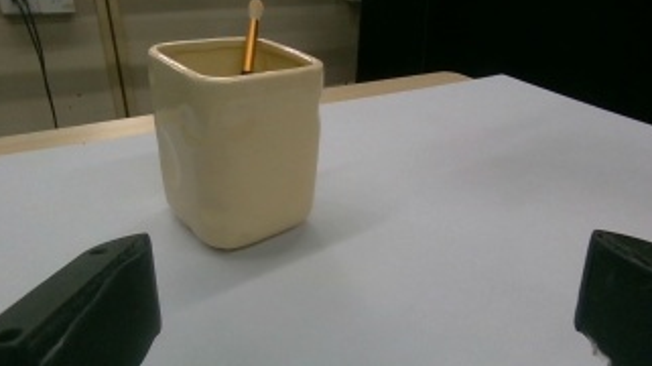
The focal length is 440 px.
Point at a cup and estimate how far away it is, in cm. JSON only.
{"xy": [238, 123], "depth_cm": 22.8}
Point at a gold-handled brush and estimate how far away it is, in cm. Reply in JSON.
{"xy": [254, 7], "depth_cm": 28.7}
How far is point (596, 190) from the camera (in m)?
0.392
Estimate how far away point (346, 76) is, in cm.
197.4
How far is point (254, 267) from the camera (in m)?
0.270
